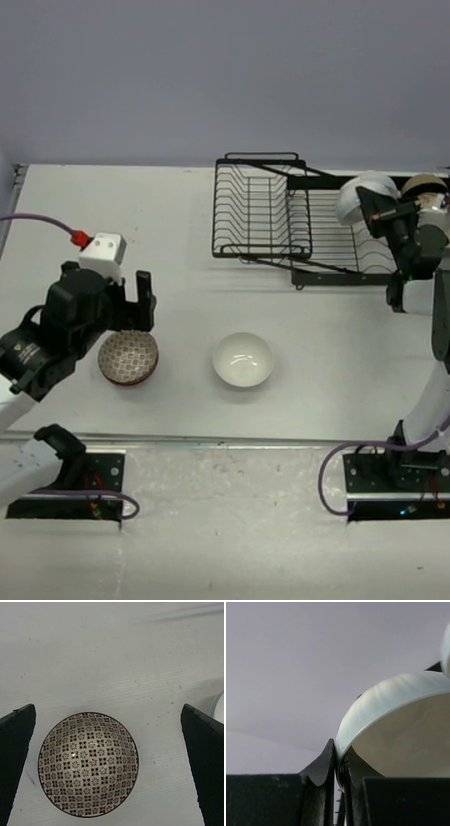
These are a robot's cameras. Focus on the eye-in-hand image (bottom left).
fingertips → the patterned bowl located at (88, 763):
19.8 centimeters
